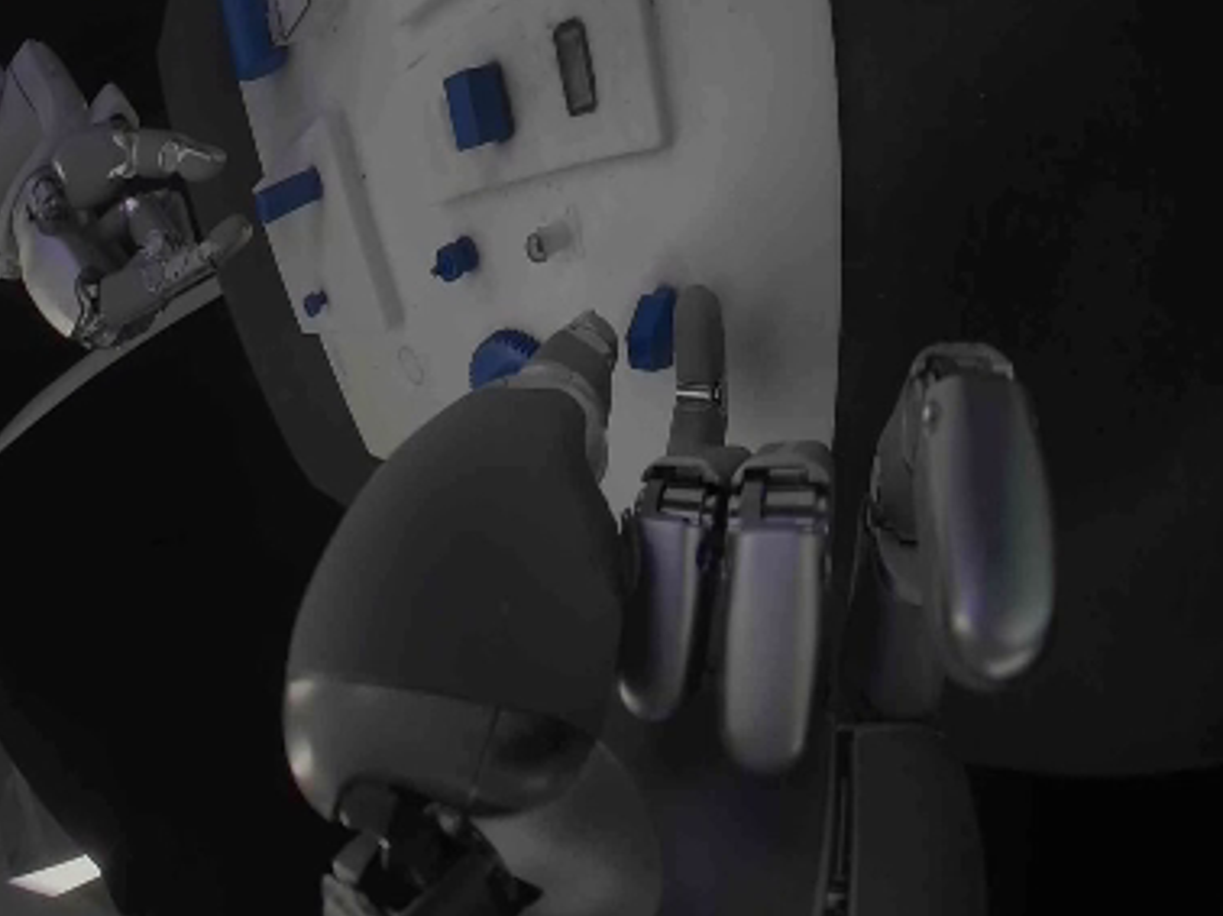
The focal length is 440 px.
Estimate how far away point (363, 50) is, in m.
0.172
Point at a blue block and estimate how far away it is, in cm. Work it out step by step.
Position in the image: (477, 95)
Edges: (469, 68), (488, 143)
Apparent size = sqrt((488 - 469)^2 + (143 - 68)^2) = 77 px
Actual size ≈ 2.2 cm
Depth = focal length * actual size / apparent size = 440 * 2.2 / 77 = 12.6 cm
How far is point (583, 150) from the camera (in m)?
0.138
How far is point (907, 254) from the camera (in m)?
0.114
